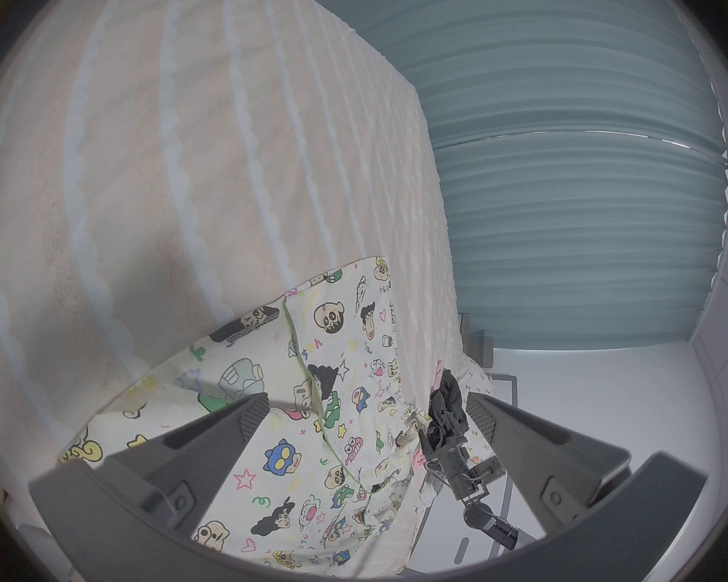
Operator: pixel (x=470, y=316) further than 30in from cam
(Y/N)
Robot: Y
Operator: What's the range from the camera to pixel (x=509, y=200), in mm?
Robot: 1030
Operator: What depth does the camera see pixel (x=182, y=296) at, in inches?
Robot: 4.9
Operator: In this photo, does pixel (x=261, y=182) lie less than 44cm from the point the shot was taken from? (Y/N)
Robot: Y
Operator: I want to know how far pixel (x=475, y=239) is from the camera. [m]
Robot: 1.265
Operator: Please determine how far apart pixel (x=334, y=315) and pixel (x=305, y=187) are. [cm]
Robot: 15.9
